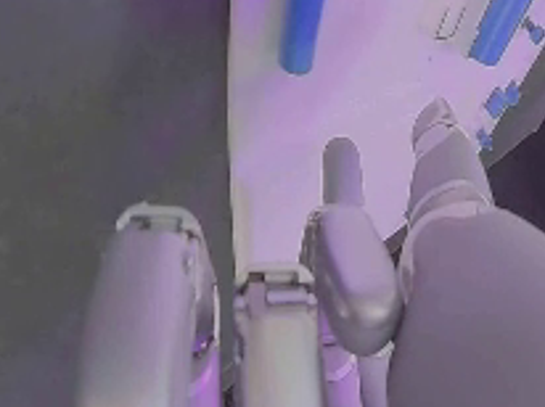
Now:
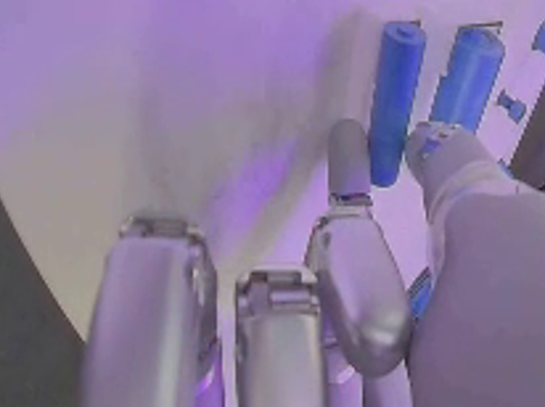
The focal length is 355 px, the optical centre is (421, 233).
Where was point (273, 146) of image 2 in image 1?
out of view
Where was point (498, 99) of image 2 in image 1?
[525, 21]
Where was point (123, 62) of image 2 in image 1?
out of view
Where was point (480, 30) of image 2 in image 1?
out of view
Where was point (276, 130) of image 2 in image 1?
out of view
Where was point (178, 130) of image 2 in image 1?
out of view
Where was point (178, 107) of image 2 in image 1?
out of view
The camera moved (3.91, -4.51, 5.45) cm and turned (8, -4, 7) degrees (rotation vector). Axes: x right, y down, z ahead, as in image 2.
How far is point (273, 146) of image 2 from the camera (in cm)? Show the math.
In image 1: out of view, so can't triangulate
Depth ≈ 11.4 cm
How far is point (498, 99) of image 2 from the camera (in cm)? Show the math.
In image 1: (525, 21)
Lens distortion: too large to triangulate
Depth ≈ 23.8 cm
